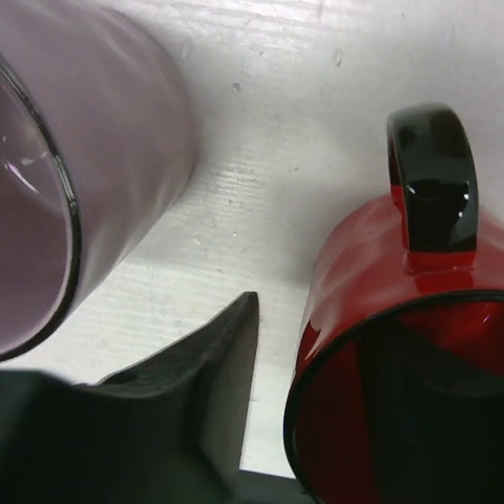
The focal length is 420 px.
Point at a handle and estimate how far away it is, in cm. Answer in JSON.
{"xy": [433, 179], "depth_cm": 8.2}
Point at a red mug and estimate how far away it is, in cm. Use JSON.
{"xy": [360, 261], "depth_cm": 11.2}
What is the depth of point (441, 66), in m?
0.14
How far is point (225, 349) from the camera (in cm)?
9.1
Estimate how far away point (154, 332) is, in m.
0.20
